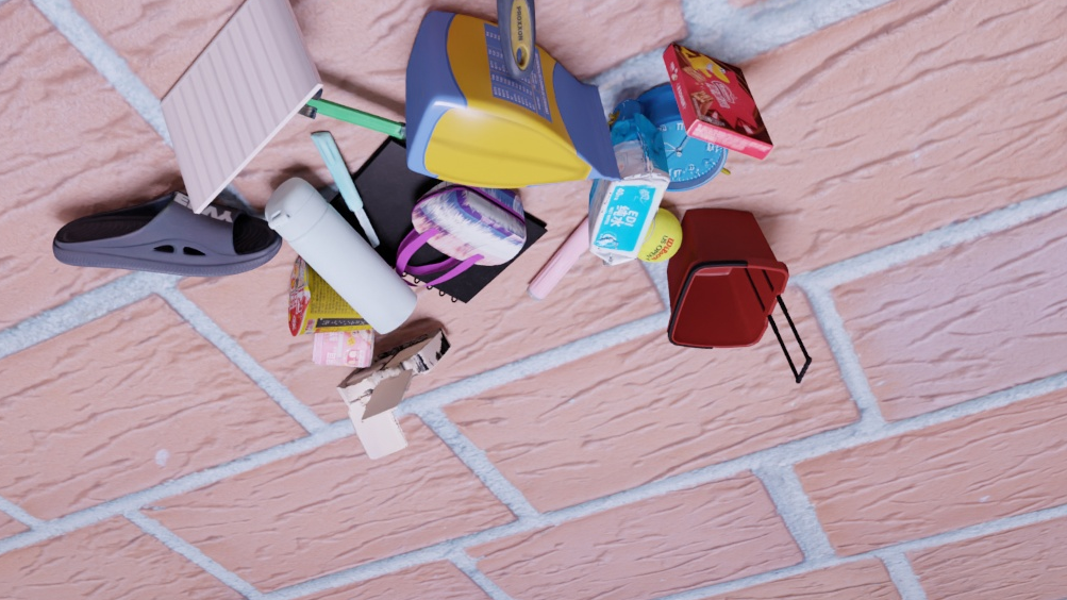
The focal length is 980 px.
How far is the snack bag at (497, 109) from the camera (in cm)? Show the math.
Edges: (406, 114), (606, 115)
True size across the view ≈ 19.8 cm
Apparent size = √((606 − 406)² + (115 − 114)²) = 200 px
Distance from the camera = focal length × true size ÷ apparent size = 980 × 19.8 ÷ 200 = 97.0 cm
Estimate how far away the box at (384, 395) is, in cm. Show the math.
Edges: (342, 398), (449, 344)
True size across the view ≈ 15.6 cm
Apparent size = √((449 − 342)² + (398 − 344)²) = 120 px
Distance from the camera = focal length × true size ÷ apparent size = 980 × 15.6 ÷ 120 = 127.4 cm
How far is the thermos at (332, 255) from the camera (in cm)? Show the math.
Edges: (275, 190), (407, 320)
True size across the view ≈ 21.4 cm
Apparent size = √((407 − 275)² + (320 − 190)²) = 185 px
Distance from the camera = focal length × true size ÷ apparent size = 980 × 21.4 ÷ 185 = 113.4 cm
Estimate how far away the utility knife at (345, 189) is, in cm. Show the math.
Edges: (319, 131), (378, 246)
True size across the view ≈ 14.8 cm
Apparent size = √((378 − 319)² + (246 − 131)²) = 129 px
Distance from the camera = focal length × true size ÷ apparent size = 980 × 14.8 ÷ 129 = 112.4 cm
